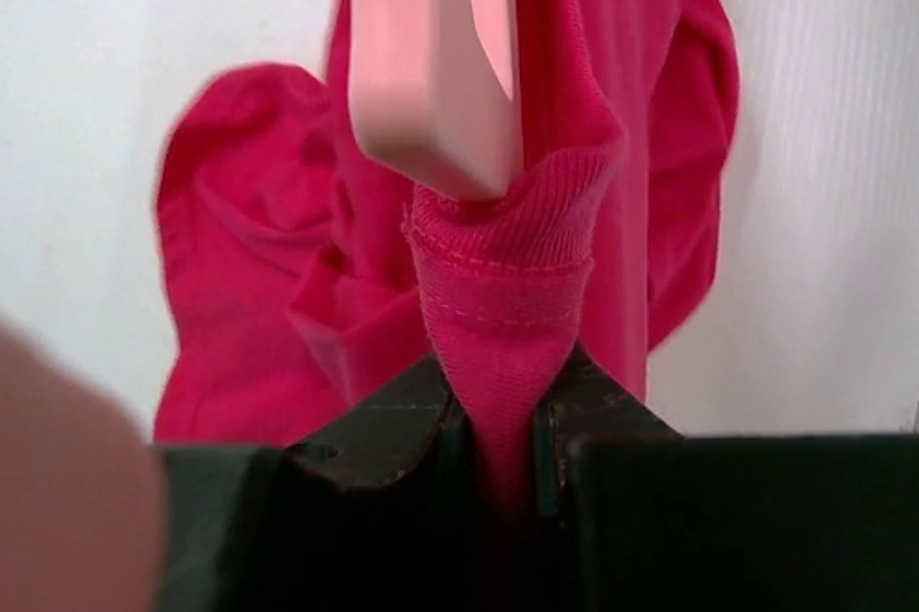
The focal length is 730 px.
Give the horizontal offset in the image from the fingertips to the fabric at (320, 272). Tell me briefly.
9.3 cm to the left, roughly.
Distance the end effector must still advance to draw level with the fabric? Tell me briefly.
11.0 cm along the approach axis.
